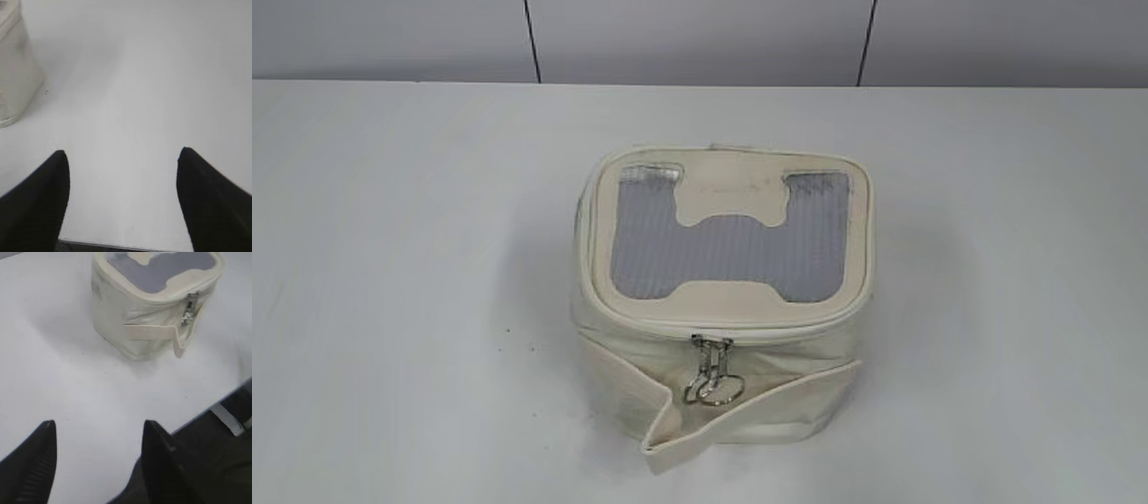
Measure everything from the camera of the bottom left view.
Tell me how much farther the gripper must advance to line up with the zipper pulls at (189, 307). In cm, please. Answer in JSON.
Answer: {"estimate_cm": 28.3}
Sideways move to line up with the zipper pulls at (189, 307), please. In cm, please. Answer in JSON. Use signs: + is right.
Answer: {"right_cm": 13.4}
